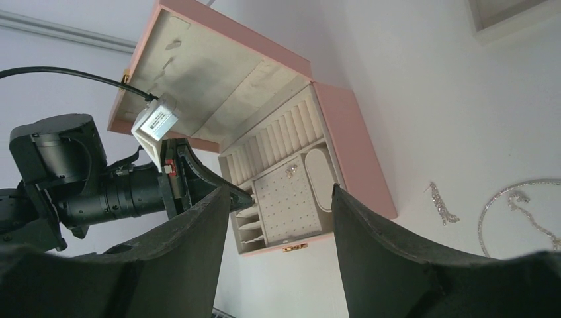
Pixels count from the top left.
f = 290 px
Input: If the camera photo were rotated 180 degrees, which side of the earring at [446, 215] would the box lid at [205, 61] appear on: left or right?
Output: right
Input: Mirror the photo across its vertical centre line. From the earring at [446, 215], which way is the box lid at [205, 61] now, right or left?
Output: right
